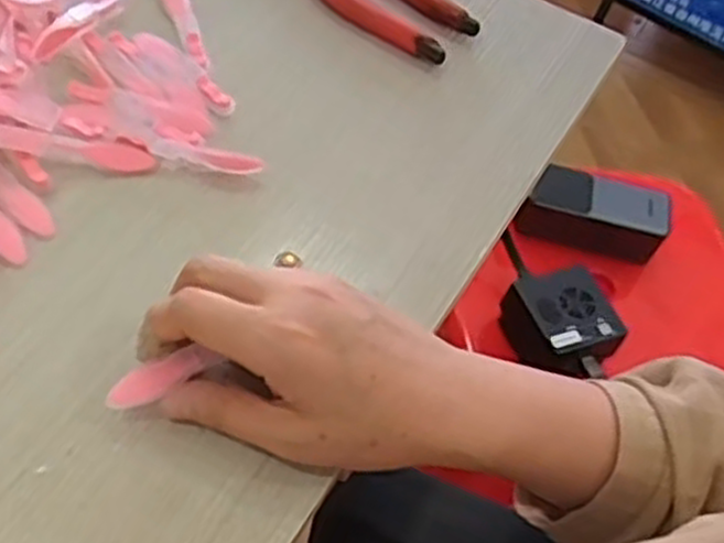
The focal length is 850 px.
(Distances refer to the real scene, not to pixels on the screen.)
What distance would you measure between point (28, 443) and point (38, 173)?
0.441 ft

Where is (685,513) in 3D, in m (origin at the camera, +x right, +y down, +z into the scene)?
(0.130, 0.098, 0.351)

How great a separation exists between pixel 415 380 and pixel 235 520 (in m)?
0.088

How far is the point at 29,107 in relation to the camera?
408 mm

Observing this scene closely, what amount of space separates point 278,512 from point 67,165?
0.193 metres

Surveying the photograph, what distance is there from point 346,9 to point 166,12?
0.099 meters

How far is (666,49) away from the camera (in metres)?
1.592

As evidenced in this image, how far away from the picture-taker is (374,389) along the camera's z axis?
1.035 ft

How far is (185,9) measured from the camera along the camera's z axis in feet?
1.515

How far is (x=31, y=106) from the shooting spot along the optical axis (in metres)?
0.409

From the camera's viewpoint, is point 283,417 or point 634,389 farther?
point 634,389

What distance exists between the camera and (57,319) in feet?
1.189

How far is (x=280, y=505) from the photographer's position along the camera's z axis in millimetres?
327

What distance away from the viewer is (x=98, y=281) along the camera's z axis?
377mm

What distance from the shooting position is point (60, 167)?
397 mm

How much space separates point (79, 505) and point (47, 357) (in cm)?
6.8

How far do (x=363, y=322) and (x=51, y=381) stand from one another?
0.133m

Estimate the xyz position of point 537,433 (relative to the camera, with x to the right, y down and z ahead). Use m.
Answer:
(0.067, 0.063, 0.333)

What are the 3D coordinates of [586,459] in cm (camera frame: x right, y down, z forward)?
(8.7, 7.4, 33.9)
